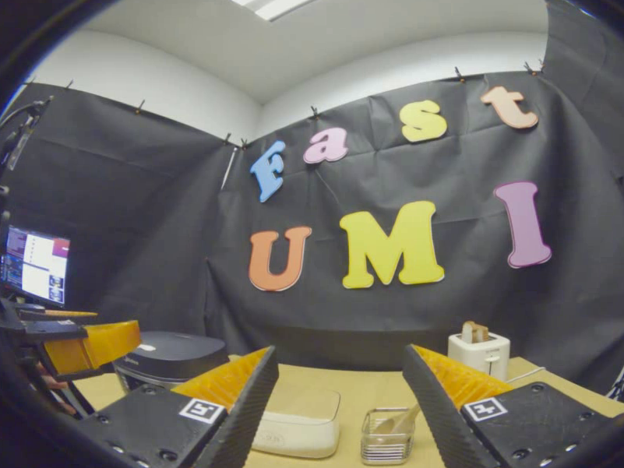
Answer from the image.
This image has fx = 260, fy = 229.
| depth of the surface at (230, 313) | 113.5 cm |
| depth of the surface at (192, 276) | 123.9 cm |
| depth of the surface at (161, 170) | 122.0 cm |
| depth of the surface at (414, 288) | 73.5 cm |
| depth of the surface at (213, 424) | 5.7 cm |
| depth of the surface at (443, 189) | 77.9 cm |
